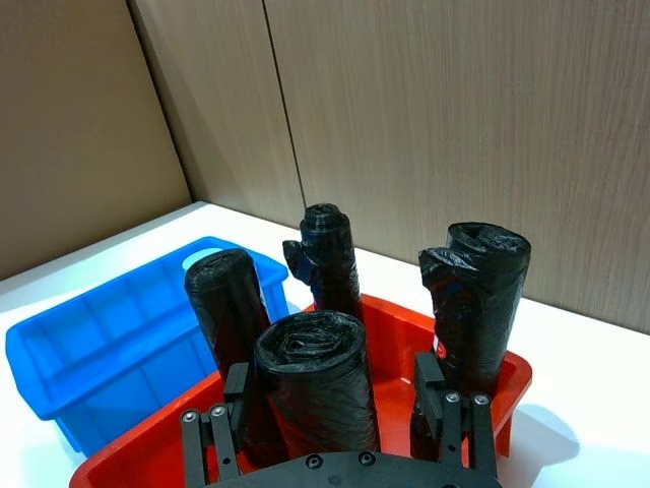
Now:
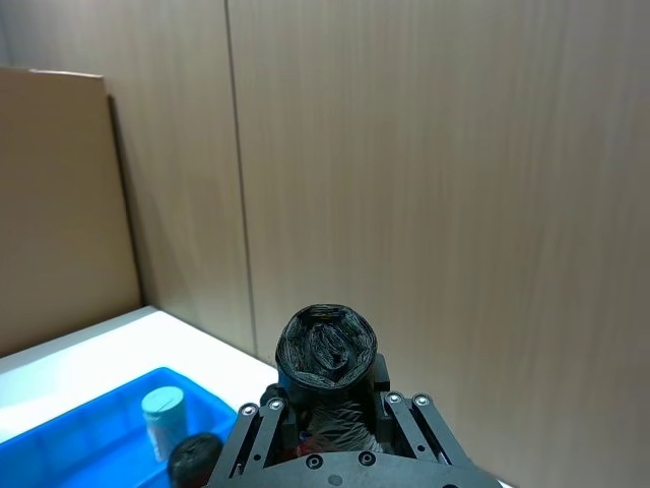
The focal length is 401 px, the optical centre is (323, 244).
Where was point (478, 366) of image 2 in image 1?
[586, 177]
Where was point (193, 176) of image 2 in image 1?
[216, 32]
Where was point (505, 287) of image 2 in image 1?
[634, 41]
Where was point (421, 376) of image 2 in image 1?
[505, 209]
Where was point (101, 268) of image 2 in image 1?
[145, 165]
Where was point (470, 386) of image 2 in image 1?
[574, 208]
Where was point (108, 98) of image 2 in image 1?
out of view
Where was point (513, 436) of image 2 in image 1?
[636, 263]
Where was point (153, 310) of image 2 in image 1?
[203, 204]
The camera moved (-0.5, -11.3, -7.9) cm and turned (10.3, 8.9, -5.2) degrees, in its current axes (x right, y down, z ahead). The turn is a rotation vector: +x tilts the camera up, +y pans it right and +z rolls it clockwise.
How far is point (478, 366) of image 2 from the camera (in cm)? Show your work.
Same point in image 1: (586, 177)
Lens distortion: small
Without the rotation = (586, 177) rotated by (-10.3, -8.9, 5.2) degrees = (504, 271)
Shift in y = 271 - 366 = -95 px
Pixels from centre = 271 - 244 = 27 px
Depth = (focal length × move down - pixels from centre × move ahead) / shift = (401 × (-11.3) - 27 × (-7.9)) / (-95) = (-4531.3 - (-213.3)) / (-95) = -4318 / (-95) = 45.5 cm
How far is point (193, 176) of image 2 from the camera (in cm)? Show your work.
Same point in image 1: (216, 32)
Lens distortion: small
Without the rotation = (216, 32) rotated by (-10.3, -8.9, 5.2) degrees = (174, 98)
Shift in y = 98 - 176 = -78 px
Pixels from centre = 98 - 244 = -146 px
Depth = (focal length × move down - pixels from centre × move ahead) / shift = (401 × (-11.3) - (-146) × (-7.9)) / (-78) = (-4531.3 - 1153.4) / (-78) = -5684.7 / (-78) = 72.9 cm
